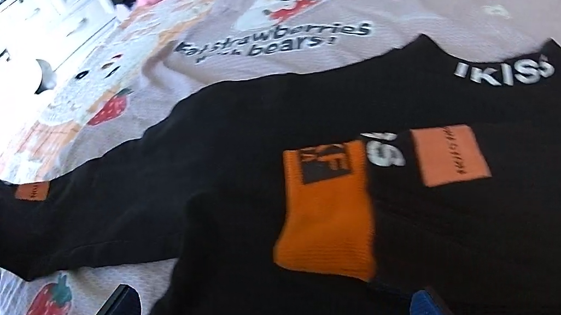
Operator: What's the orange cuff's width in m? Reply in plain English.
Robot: That'd be about 0.049 m.
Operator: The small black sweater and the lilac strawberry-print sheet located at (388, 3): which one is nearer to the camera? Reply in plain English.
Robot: It looks like the small black sweater is nearer.
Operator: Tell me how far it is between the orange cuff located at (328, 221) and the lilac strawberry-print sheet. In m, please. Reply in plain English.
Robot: Just about 0.300 m.
